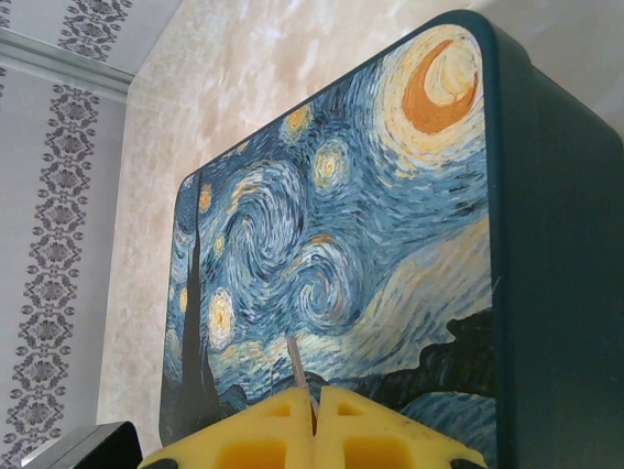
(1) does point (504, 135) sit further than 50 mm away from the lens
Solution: yes
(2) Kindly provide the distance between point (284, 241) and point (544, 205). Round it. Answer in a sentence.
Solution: distance from point (284, 241) to point (544, 205) is roughly 7 cm
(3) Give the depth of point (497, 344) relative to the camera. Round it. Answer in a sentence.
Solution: Point (497, 344) appears at a camera distance of 7 cm.
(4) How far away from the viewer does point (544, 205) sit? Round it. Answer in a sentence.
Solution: The distance from the camera to point (544, 205) is 9 cm.
